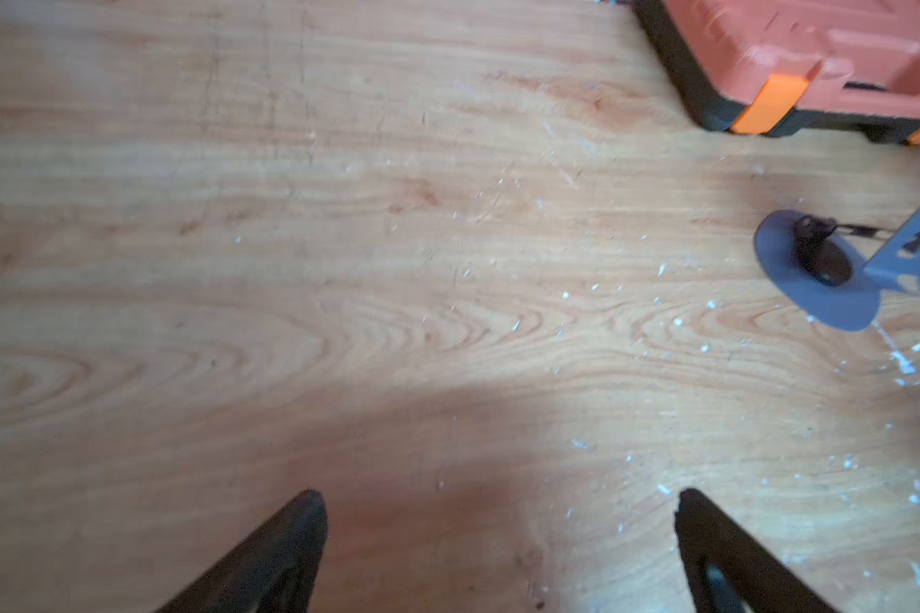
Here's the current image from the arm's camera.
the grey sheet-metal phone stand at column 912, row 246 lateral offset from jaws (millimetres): 206 to the right
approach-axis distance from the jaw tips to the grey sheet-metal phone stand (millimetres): 107
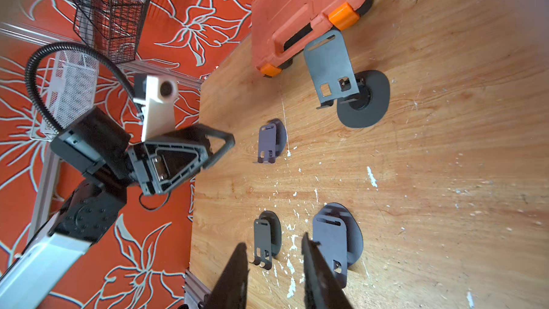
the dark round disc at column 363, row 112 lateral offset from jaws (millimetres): 130 to the right
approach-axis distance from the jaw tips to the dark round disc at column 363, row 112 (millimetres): 229
